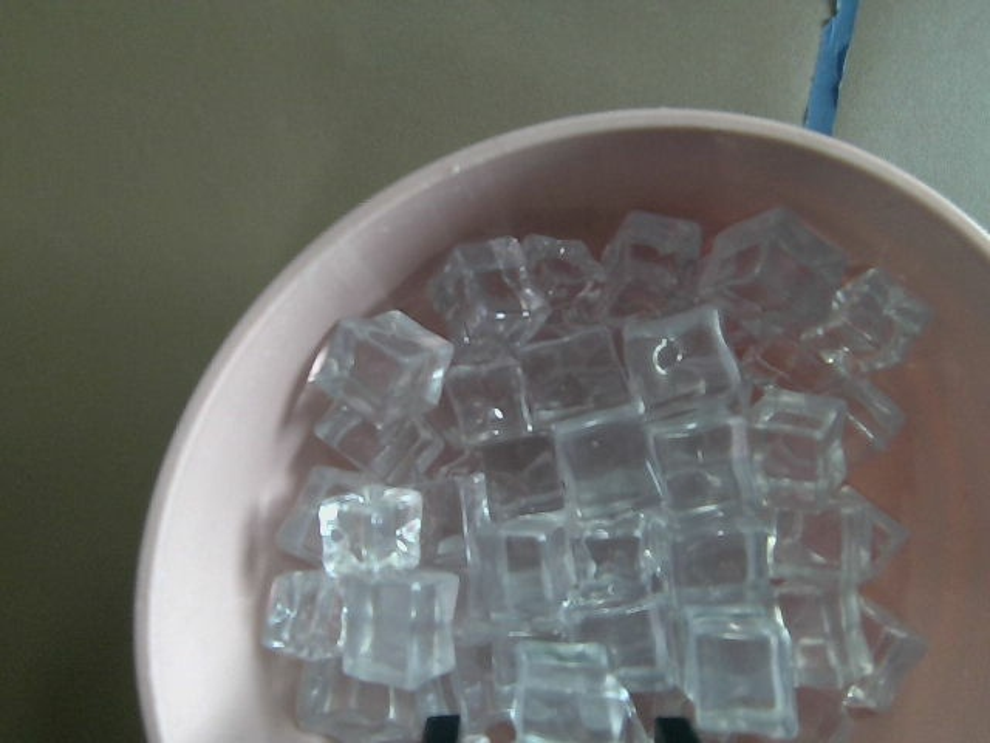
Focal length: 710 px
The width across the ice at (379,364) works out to 3 centimeters.
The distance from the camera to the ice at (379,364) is 17 centimeters.
